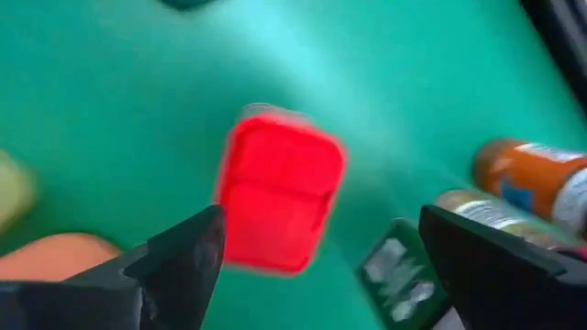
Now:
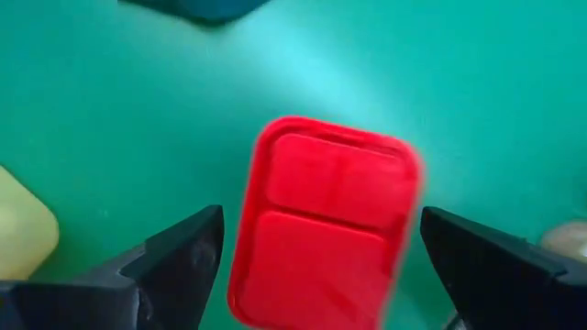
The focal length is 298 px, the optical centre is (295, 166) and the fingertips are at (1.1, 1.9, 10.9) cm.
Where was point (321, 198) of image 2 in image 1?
[277, 175]
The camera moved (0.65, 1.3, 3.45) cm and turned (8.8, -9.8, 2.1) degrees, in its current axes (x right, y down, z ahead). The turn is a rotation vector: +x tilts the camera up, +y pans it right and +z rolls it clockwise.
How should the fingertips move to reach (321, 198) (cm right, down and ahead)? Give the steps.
Same point in image 1: (277, 175)
Lens distortion: small
With the camera's turn undone = (277, 175) rotated by (-8.8, 9.8, -2.1) degrees = (330, 221)
Shift in y = 221 - 198 = 23 px
Pixels from centre = 221 - 166 = 55 px
Depth = (focal length · move down - pixels from centre · move ahead) / shift = (298 · 1.3 - 55 · 3.45) / 23 = (387.4 - 189.75) / 23 = 197.65 / 23 = 8.6 cm
Right of the camera = (x - centre x) · depth / focal length = (321 - 295) · 8.6 / 298 = 0.8 cm
Down from the camera = (y - centre y) · depth / focal length = (198 - 166) · 8.6 / 298 = 0.9 cm
Offset = (right, down, depth) - fingertips = (0.8, 0.9, 8.6) - (1.1, 1.9, 10.9) = (-0.3, -1.0, -2.3) cm
Would the fingertips close on that exact spot? maybe
